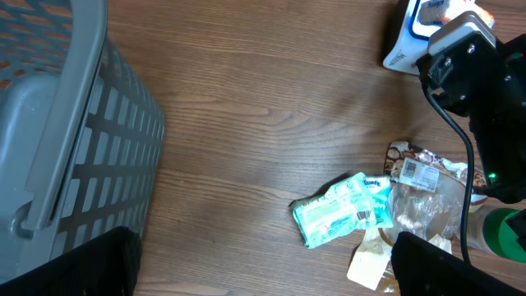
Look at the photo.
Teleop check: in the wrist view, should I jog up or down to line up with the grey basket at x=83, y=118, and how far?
0.019 m up relative to the gripper axis.
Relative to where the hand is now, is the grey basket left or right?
For the grey basket, it's left.
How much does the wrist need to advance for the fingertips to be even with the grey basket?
It's 0.078 m.
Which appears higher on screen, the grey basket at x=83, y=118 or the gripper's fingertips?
In the camera image, the grey basket at x=83, y=118 appears higher than the gripper's fingertips.
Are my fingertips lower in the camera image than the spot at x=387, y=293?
No.
